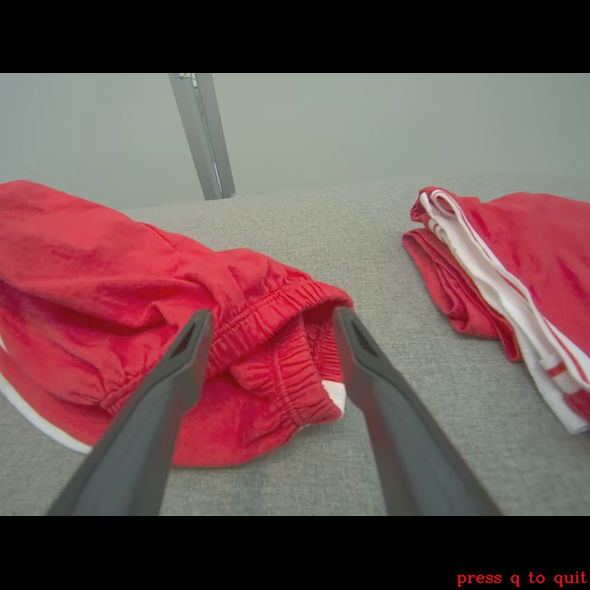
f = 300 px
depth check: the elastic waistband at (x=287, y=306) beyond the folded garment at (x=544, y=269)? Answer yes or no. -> no
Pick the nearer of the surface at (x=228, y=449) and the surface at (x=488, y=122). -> the surface at (x=228, y=449)
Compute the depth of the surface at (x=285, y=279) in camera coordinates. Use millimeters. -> 157 mm
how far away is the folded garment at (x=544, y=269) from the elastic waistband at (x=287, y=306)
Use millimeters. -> 148 mm
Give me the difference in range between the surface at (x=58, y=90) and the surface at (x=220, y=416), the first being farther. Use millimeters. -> 373 mm
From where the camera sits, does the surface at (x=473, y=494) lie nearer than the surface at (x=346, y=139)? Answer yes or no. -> yes
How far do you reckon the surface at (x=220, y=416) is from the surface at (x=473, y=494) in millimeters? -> 99 mm
